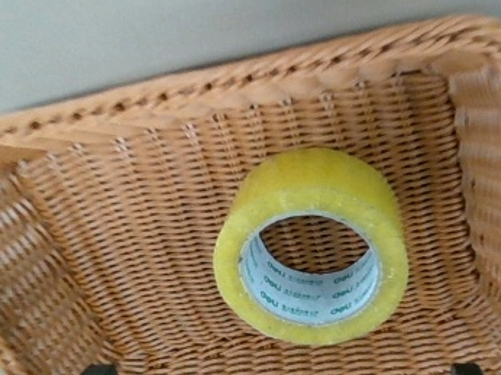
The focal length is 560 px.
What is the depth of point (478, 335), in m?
0.371
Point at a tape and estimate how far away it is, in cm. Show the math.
Location: (296, 306)
Edges: (291, 150), (324, 343)
Size in pixels = √((324 − 291)² + (343 − 150)²) = 196 px
True size ≈ 11.4 cm
Depth = focal length × true size / size in pixels = 560 × 11.4 / 196 = 32.6 cm
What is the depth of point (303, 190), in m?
0.287
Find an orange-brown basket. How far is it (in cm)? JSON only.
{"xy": [67, 219], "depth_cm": 36.6}
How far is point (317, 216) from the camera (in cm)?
35.9
